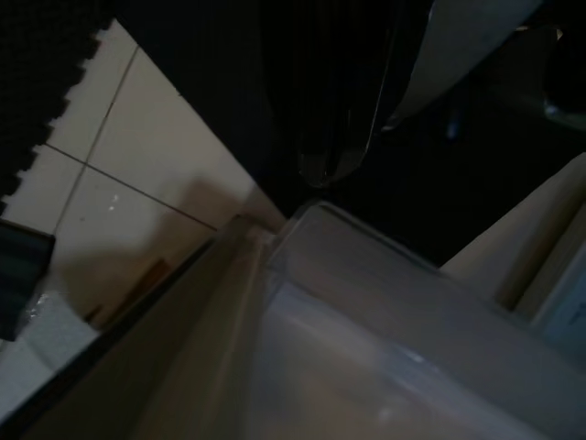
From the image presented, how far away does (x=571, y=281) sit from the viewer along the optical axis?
645 mm

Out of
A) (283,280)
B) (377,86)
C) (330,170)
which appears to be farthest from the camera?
(283,280)

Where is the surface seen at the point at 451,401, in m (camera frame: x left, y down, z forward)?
(-0.171, 0.187, 0.385)

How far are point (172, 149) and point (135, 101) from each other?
0.106 metres

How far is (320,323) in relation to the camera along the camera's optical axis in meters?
0.364

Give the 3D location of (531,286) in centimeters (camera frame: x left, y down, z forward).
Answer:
(-47.4, 11.6, 71.0)

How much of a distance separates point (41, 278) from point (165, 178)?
1.005 feet

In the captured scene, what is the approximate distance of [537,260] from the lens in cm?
71.9

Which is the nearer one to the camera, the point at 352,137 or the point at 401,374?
the point at 352,137

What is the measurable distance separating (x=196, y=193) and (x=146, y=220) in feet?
0.369

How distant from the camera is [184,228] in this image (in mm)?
694

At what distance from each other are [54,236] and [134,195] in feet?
0.570

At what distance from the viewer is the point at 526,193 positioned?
2.339ft

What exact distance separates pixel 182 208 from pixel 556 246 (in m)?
0.732

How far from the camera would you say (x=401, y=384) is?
0.369 meters

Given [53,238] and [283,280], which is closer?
[283,280]

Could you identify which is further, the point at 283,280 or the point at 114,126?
the point at 114,126

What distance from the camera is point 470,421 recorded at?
38.5 cm

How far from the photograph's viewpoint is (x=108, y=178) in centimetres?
68.2

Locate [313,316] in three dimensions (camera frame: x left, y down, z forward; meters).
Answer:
(-0.022, 0.089, 0.364)

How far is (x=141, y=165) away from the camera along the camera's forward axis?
67.9 cm

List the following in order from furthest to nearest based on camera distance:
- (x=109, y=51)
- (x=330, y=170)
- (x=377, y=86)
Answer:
(x=109, y=51), (x=330, y=170), (x=377, y=86)

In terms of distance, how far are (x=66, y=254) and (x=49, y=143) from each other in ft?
0.691
